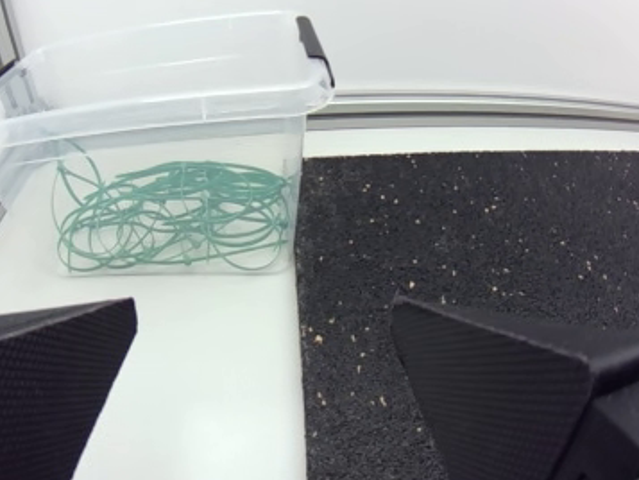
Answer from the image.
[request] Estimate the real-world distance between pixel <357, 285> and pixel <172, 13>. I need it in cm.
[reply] 38.7 cm
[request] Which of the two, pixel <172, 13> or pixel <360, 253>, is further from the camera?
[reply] pixel <172, 13>
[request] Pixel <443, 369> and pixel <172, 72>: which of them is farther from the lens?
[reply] pixel <172, 72>
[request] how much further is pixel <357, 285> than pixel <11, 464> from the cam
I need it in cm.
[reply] 27.2 cm
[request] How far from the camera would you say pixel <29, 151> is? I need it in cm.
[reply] 21.3 cm
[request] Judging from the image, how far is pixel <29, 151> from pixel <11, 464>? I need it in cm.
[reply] 23.7 cm
